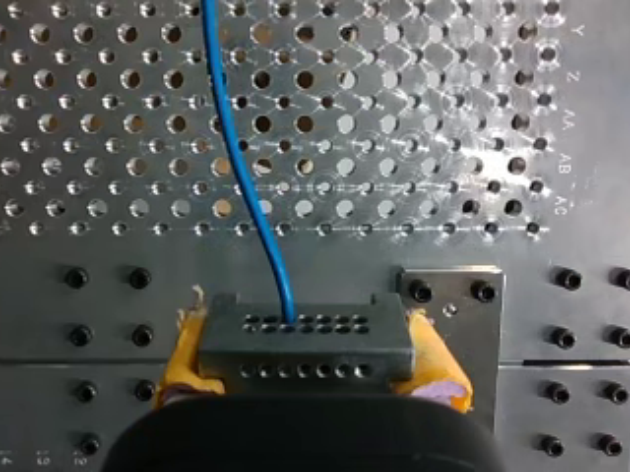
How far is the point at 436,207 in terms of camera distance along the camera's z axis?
0.953 feet

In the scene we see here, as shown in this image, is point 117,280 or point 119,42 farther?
point 117,280

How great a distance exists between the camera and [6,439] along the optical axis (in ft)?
1.010

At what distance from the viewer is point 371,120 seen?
0.919 feet

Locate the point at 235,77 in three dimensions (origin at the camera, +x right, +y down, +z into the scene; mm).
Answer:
(-37, -73, 275)

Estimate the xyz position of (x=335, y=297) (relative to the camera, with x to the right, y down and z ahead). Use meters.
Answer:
(0.010, 0.031, 0.297)

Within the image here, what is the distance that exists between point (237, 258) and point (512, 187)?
5.41 inches

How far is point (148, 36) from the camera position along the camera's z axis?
0.271 metres

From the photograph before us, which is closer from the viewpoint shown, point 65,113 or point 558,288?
point 65,113

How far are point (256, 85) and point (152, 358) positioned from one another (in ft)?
0.482

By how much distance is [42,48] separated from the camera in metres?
0.271

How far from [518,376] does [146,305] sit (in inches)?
7.62

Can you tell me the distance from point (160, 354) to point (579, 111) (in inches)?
9.26

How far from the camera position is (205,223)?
289mm

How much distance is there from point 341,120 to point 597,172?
0.406 feet

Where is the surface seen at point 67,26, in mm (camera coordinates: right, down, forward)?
(-112, -95, 269)

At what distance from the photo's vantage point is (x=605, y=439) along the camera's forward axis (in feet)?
1.029

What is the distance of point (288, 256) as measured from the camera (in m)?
0.292

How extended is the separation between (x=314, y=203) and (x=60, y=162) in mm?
123

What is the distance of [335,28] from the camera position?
0.893ft
